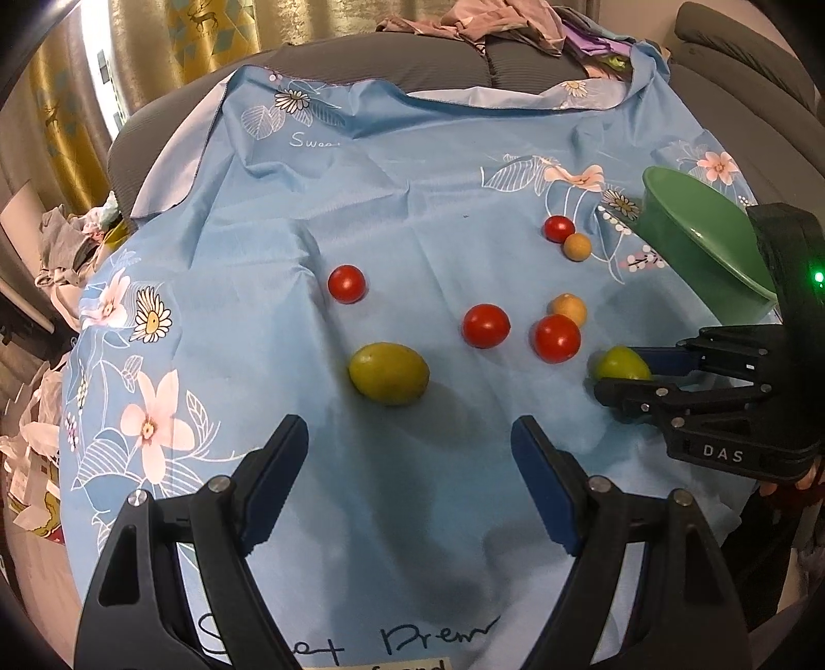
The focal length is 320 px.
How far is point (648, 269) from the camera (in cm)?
21.0
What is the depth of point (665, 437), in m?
0.102
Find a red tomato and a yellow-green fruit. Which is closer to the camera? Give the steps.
Red tomato: at (485, 327), depth ≈ 19.0 cm
Yellow-green fruit: at (391, 373), depth ≈ 16.5 cm
Comparison: 16.5 < 19.0
Answer: yellow-green fruit
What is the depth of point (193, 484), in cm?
14.7
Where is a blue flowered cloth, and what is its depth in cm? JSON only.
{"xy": [408, 545], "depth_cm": 13.0}
